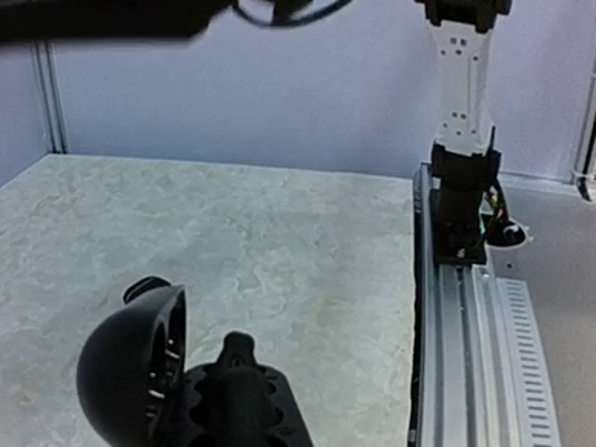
Give me the depth of the point at (367, 14). Use cm. A rough figure will do. -> 79
Range to the point at (85, 446), in cm? A rough figure will do. -> 38
How far off is the point at (507, 261) from the point at (375, 157), in cm? A rough figure will do. -> 34
